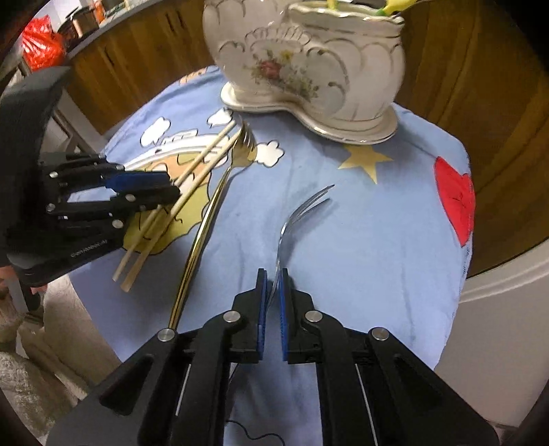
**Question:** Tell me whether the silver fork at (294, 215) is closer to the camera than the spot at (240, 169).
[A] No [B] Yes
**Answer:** [B]

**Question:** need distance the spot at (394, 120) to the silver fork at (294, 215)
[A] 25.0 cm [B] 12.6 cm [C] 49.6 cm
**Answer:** [B]

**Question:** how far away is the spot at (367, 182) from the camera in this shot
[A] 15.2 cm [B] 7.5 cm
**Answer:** [A]

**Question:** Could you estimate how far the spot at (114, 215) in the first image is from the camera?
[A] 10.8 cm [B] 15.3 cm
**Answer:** [A]

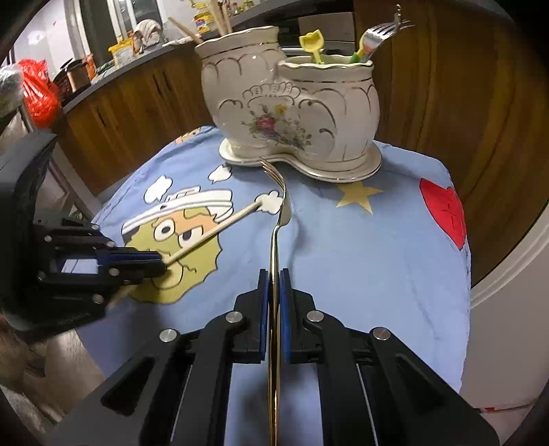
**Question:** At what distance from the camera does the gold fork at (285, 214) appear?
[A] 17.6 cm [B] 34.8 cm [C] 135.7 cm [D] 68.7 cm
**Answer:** [A]

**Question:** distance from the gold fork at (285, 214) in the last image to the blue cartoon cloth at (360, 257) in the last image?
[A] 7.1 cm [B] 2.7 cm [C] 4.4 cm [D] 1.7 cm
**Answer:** [A]

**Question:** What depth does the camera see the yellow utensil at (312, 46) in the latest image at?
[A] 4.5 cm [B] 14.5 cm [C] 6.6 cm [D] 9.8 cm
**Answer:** [B]

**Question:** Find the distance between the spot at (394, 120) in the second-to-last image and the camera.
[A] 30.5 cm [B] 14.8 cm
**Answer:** [B]

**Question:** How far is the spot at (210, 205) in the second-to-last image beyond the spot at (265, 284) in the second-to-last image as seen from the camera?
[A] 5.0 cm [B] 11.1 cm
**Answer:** [A]

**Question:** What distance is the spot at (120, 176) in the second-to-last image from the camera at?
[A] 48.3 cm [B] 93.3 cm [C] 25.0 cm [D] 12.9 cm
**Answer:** [D]

